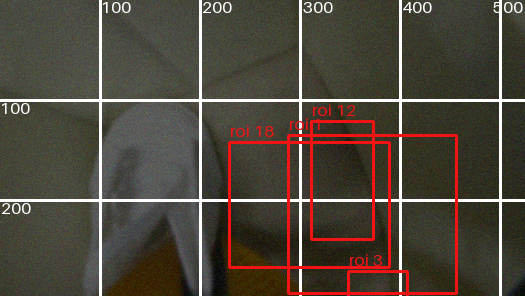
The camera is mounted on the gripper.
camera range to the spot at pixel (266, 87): 19.4 centimeters
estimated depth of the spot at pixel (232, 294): 8.8 centimeters
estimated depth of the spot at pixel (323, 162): 18.3 centimeters
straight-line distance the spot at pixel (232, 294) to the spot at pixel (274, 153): 11.7 centimeters
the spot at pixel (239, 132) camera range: 19.0 centimeters
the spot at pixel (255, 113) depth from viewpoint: 19.1 centimeters
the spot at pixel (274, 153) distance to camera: 18.6 centimeters
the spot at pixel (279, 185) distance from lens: 18.2 centimeters
